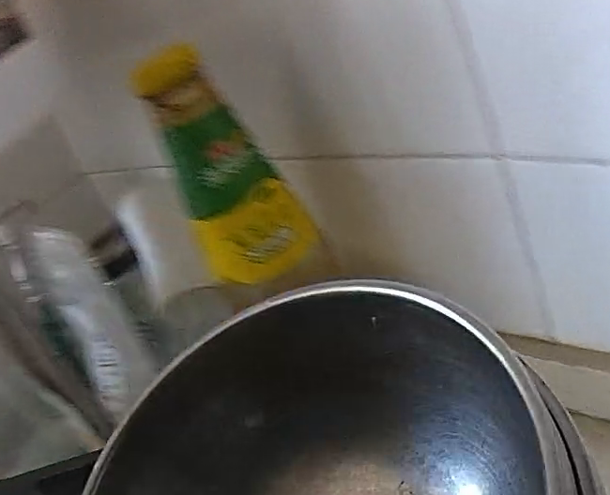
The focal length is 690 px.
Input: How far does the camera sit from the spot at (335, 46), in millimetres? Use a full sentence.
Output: The camera sees the spot at (335, 46) at a depth of 353 millimeters.
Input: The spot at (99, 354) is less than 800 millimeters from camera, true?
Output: yes
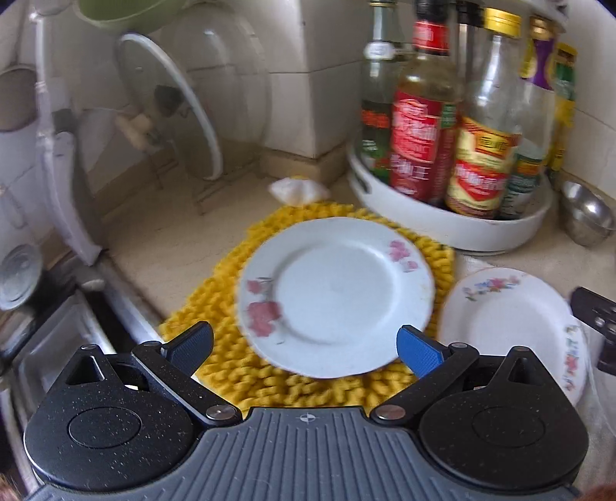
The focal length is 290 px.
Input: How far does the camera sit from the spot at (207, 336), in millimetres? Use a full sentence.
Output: The camera sees the spot at (207, 336) at a depth of 131 millimeters.
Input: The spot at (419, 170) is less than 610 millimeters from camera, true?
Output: yes
